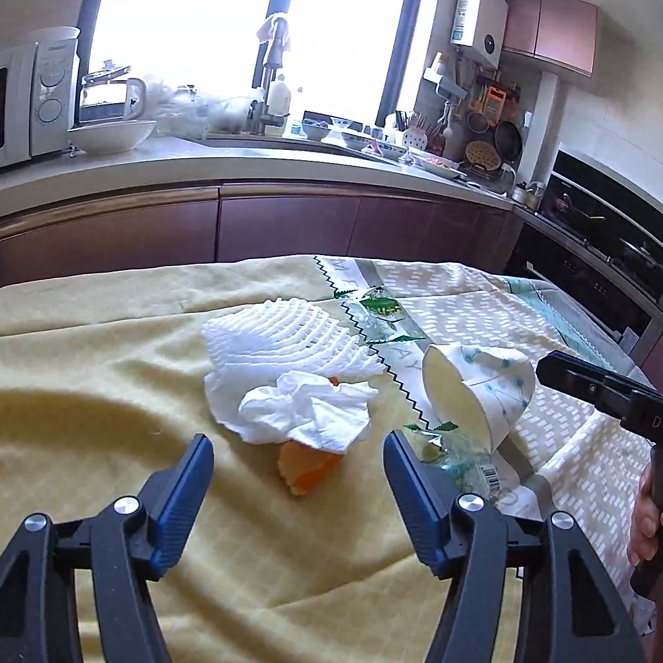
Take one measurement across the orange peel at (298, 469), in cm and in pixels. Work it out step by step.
Actual size: about 2.9 cm
Edges: (276, 463), (327, 478)
Apparent size = sqrt((327 - 276)^2 + (478 - 463)^2) = 53 px
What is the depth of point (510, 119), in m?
1.342
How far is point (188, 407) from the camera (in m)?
0.199
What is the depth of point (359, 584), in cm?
13.5
